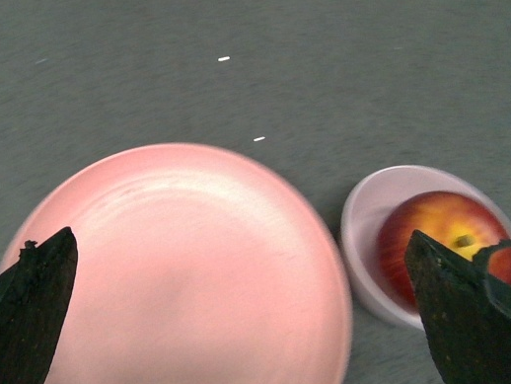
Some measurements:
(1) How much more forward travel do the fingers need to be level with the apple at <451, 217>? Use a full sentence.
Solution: Counting only the direction the gripper points, the apple at <451, 217> is ahead of the jaw tips by 11.3 centimetres.
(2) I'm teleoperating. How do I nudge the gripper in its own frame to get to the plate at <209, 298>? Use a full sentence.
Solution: To land the fingertips on the plate at <209, 298>, translate the gripper 0.5 centimetres left, 14.2 centimetres down and 11.0 centimetres forward.
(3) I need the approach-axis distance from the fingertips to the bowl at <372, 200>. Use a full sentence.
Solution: Only counting the approach direction, the bowl at <372, 200> is forward of the fingertip plane by 16.4 centimetres.
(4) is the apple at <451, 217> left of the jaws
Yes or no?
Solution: No
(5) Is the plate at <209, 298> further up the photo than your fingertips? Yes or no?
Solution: No.
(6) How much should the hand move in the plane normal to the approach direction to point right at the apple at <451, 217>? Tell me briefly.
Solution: You'd move 14.2 centimetres right and 7.6 centimetres down.
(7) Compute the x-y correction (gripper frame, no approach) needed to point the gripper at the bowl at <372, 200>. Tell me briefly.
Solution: Go 11.8 centimetres right and 9.8 centimetres down.
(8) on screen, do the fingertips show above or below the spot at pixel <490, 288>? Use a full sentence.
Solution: The fingertips appear above the spot at pixel <490, 288> in the image.
